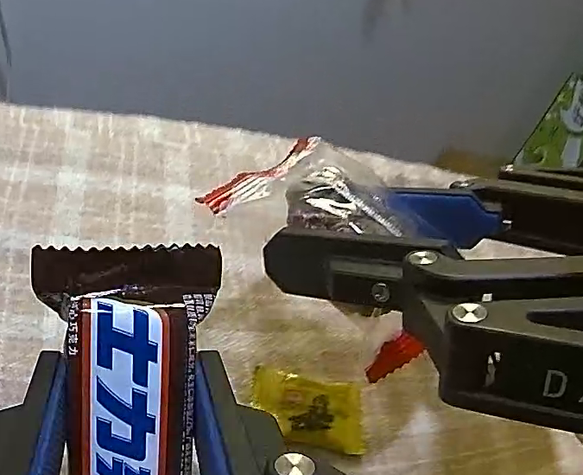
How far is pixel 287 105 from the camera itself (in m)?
0.78

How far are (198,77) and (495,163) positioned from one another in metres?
0.61

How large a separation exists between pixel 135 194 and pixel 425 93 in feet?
2.28

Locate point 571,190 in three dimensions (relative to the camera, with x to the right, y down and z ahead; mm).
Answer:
(95, -14, 159)

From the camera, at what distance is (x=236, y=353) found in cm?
20.4

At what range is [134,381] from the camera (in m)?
0.10

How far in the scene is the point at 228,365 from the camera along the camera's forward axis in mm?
199

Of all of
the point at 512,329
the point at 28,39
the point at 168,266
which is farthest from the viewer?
the point at 28,39

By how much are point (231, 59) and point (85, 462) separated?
2.181 ft

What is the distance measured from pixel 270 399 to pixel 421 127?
30.27 inches

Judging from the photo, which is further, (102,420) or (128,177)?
(128,177)

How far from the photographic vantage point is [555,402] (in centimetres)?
8.5

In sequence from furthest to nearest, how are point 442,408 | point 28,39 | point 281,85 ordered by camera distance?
point 281,85, point 28,39, point 442,408

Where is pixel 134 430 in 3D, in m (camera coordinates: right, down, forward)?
(-0.031, 0.040, 0.102)

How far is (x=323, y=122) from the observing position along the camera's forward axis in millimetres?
821

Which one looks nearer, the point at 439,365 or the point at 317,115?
the point at 439,365

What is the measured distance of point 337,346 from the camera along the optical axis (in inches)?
8.97

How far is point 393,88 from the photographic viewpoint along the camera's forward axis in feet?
2.64

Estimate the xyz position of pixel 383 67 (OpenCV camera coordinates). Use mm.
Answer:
(150, -249, 772)

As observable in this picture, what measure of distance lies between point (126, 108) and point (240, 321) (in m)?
0.58

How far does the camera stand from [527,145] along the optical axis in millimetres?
939

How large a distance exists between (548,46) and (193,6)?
0.61 metres

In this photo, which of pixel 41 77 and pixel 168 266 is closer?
pixel 168 266
